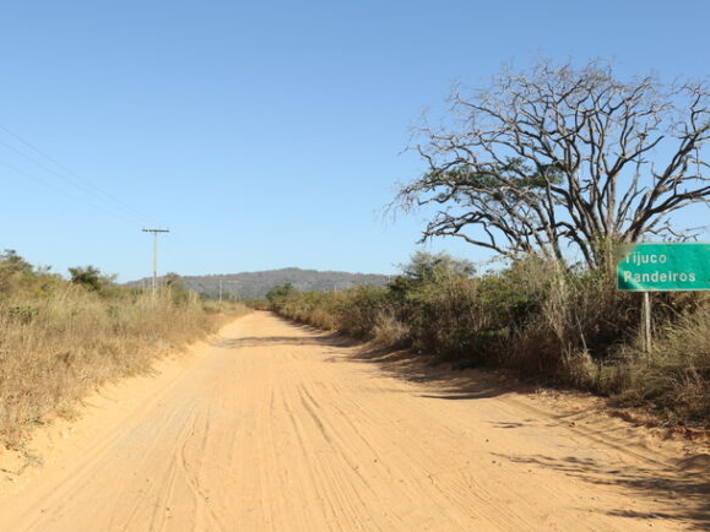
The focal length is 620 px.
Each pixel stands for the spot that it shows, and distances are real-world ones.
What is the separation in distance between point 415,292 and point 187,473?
1726 centimetres

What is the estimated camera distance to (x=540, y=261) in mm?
14393

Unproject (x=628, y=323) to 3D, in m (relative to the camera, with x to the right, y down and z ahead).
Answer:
(5.23, 1.09, 11.55)

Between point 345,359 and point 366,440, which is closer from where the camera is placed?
point 366,440

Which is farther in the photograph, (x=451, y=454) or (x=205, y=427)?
(x=205, y=427)

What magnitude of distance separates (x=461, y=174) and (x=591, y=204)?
564 centimetres

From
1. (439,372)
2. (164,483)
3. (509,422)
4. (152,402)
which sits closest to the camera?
(164,483)

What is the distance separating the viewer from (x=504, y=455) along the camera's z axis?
23.9ft

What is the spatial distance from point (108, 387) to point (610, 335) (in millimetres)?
9583

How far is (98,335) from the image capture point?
50.0ft

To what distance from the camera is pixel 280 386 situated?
13.9 meters

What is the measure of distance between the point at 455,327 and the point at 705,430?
9.91m

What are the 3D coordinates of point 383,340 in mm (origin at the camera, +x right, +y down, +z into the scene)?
(1103, 2855, 23812)

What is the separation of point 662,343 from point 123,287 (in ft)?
127

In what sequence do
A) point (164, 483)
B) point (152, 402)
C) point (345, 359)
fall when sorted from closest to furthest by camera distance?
1. point (164, 483)
2. point (152, 402)
3. point (345, 359)

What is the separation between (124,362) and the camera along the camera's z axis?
14.1m

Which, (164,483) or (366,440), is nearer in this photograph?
(164,483)

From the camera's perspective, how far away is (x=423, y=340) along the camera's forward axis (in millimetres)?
19652

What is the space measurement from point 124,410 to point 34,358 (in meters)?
1.94

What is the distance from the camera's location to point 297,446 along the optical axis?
803 centimetres

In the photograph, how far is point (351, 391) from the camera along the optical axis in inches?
509

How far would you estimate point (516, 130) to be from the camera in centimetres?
2590

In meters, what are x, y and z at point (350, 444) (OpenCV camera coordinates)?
(-0.06, 2.32, 8.09)
